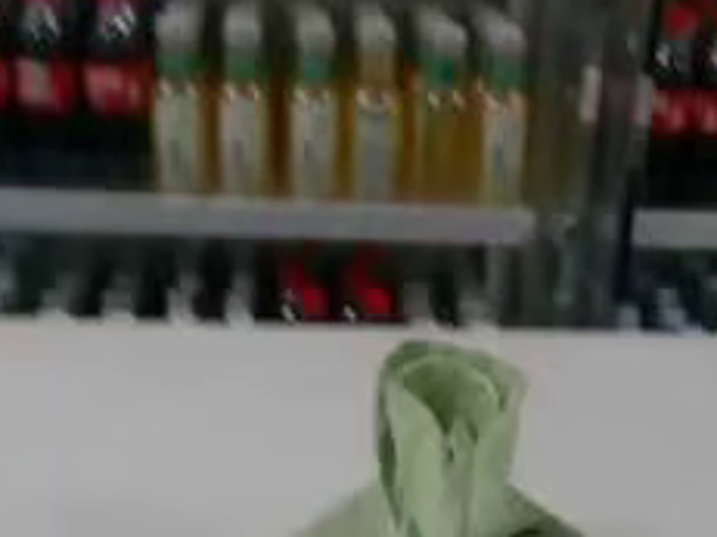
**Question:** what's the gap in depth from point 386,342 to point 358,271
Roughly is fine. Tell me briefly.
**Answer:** Around 67 cm deeper.

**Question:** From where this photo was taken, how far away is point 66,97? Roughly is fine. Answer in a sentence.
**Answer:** The camera is 113 cm from point 66,97.

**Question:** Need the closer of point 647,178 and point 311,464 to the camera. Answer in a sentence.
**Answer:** That would be point 311,464.

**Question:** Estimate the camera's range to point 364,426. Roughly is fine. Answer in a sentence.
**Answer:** I'd say 54 cm.

